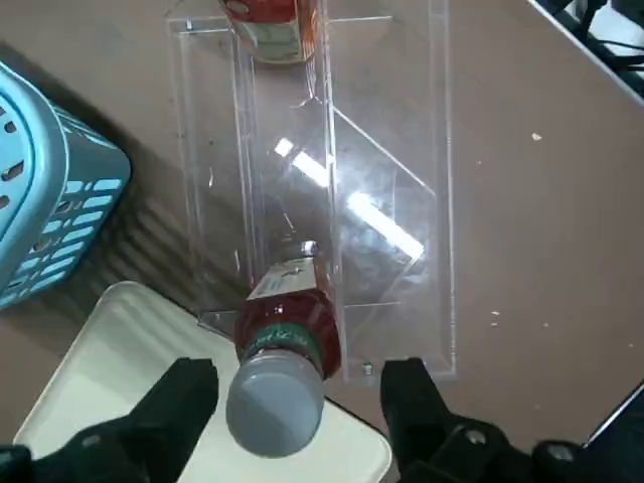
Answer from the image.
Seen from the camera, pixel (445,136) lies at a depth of 41.6 centimetres.
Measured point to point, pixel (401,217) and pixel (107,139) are 32.8 centimetres apart.
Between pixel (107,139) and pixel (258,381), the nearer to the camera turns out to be pixel (258,381).
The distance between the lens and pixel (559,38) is 40.5 centimetres.
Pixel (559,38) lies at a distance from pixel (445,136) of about 15.5 centimetres.
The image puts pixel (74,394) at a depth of 44.4 centimetres.
